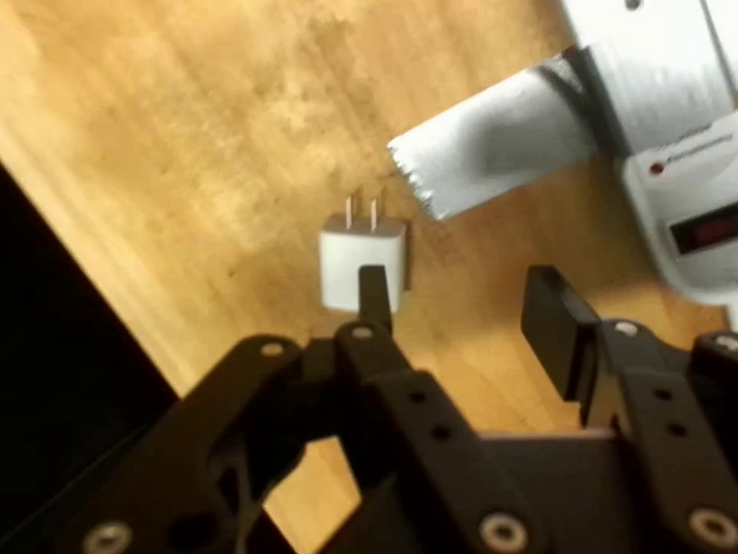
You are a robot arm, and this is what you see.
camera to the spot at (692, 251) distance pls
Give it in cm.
23.5 cm
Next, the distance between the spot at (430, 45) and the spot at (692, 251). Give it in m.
0.143 m
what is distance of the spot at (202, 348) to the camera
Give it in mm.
362 mm
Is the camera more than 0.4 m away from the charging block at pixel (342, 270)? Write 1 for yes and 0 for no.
0
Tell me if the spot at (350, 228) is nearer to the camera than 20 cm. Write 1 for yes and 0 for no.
0
